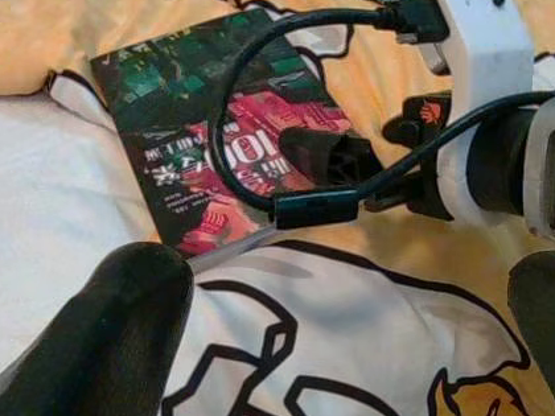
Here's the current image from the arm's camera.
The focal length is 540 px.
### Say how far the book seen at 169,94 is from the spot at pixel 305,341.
around 20.1 centimeters

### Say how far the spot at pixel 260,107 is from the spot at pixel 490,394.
around 24.0 centimeters

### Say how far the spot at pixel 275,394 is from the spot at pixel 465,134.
around 14.7 centimeters

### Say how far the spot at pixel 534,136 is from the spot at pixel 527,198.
around 2.5 centimeters

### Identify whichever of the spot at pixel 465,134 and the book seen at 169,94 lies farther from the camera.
the book seen at 169,94

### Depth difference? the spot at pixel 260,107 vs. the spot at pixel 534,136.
around 16.0 centimeters

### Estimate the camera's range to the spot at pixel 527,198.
around 20.9 centimeters

